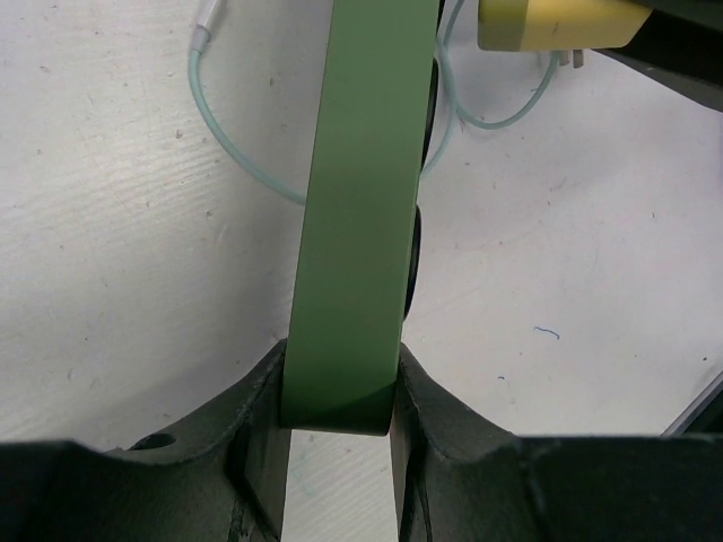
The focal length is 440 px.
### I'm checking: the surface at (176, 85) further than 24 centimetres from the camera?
no

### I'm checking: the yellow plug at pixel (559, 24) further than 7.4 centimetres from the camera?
yes

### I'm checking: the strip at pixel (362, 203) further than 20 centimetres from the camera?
no

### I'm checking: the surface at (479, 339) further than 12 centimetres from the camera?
yes

